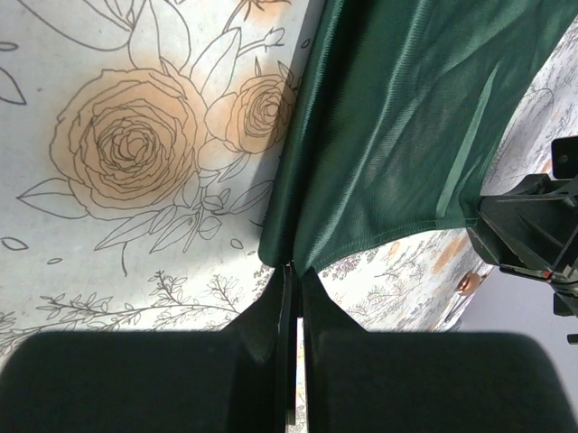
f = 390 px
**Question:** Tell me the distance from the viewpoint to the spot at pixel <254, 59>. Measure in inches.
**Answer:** 4.3

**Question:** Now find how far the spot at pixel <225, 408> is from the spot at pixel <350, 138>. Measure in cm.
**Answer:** 12.1

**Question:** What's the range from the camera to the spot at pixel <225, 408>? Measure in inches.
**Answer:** 1.3

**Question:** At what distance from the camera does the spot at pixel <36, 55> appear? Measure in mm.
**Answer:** 76

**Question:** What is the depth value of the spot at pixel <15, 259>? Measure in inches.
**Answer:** 3.7

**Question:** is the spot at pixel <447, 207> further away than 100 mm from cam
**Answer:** Yes.

